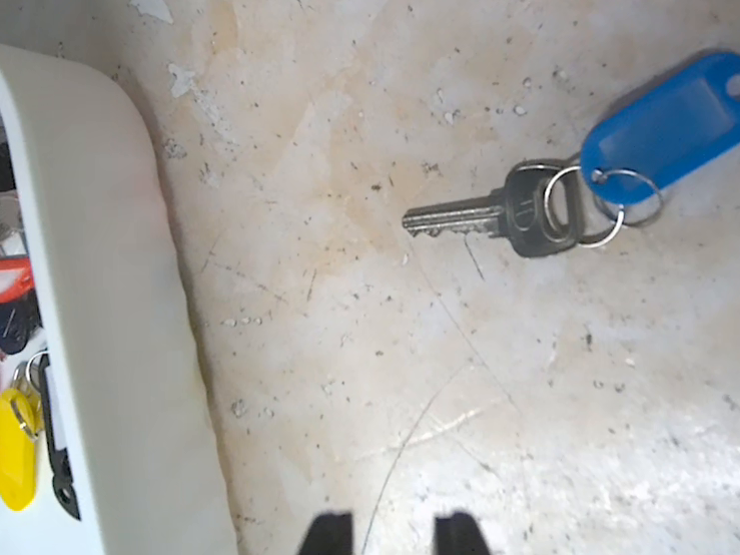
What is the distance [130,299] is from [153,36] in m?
0.09

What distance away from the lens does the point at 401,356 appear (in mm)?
212

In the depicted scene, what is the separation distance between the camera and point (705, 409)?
0.591ft

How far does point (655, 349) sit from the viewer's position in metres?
0.18

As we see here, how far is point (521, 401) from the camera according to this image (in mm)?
199

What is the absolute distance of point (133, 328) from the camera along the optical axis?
0.20 metres

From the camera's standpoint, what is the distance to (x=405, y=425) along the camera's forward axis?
0.21 m

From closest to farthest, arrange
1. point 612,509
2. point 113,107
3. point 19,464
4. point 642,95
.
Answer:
point 642,95 → point 612,509 → point 113,107 → point 19,464

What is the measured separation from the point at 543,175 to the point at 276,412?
11.5cm

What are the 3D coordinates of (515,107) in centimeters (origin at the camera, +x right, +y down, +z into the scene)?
(4.1, -4.5, 18.5)

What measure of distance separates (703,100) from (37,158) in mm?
172

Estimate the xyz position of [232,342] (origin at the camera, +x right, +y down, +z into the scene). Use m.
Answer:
(-0.047, 0.019, 0.237)

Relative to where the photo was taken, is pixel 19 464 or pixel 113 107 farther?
pixel 19 464

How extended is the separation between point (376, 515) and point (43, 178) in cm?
13.7

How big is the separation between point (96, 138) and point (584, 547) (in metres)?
0.18

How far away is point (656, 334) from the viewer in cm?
18.1

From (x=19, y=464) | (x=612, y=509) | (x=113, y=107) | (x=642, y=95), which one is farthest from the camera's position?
(x=19, y=464)

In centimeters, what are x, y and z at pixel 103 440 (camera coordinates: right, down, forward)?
(-7.0, 3.9, 18.5)

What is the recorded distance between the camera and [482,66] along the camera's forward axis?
0.613 ft

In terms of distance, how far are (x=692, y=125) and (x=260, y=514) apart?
0.583ft

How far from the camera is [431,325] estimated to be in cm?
20.6

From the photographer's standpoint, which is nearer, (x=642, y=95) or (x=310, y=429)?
(x=642, y=95)
